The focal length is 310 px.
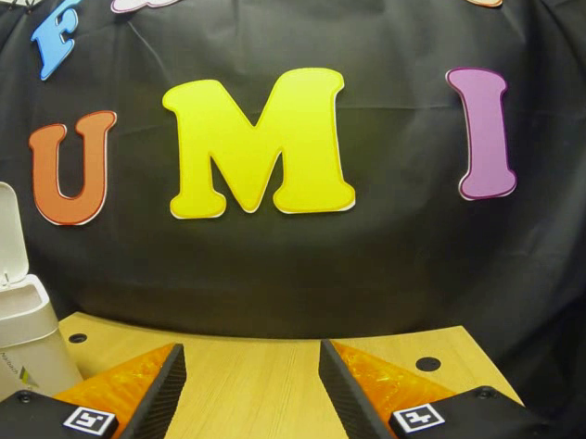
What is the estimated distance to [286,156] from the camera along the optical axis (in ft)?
1.740

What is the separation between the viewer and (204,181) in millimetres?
549

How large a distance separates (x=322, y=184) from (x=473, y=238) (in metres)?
0.359

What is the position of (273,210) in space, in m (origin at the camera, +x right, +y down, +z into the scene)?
(-0.035, -0.019, 0.554)

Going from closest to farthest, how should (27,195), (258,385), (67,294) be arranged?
(258,385) < (27,195) < (67,294)

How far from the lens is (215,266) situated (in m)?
0.596

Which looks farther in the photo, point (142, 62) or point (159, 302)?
point (159, 302)

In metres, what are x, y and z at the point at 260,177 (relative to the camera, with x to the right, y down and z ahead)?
(-0.060, -0.089, 0.540)

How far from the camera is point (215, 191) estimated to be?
55.1 centimetres

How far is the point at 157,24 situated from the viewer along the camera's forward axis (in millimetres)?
507

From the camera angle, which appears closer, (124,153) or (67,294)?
(124,153)

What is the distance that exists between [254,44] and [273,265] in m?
0.520

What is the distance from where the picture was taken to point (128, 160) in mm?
556

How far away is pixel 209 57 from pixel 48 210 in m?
0.599

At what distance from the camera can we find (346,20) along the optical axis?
0.494 metres

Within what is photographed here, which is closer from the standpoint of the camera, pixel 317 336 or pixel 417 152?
pixel 417 152

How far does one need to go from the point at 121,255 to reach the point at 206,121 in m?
0.394

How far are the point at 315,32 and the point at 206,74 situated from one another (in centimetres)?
25.1

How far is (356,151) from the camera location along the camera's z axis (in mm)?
527

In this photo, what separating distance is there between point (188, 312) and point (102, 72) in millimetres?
710

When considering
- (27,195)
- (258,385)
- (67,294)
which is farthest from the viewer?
(67,294)

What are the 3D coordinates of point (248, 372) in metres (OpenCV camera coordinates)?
(-0.085, 0.368, 0.542)

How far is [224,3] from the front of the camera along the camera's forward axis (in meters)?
0.499
